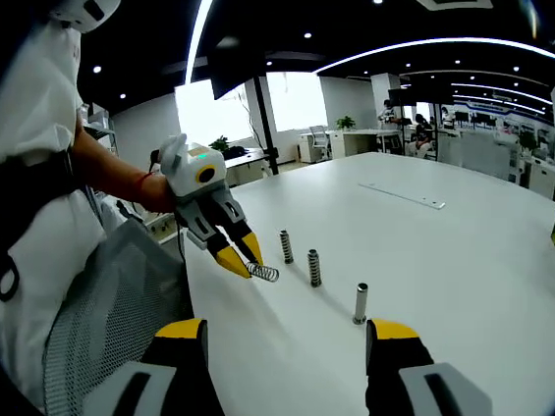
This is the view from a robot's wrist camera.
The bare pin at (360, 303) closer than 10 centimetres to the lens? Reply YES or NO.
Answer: NO.
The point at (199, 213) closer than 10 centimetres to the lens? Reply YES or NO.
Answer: NO.
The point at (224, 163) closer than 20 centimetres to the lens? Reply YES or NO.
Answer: NO.
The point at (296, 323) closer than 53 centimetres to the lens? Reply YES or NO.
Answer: YES.
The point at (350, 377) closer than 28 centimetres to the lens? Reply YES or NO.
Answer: YES.
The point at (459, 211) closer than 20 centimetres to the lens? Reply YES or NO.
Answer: NO.
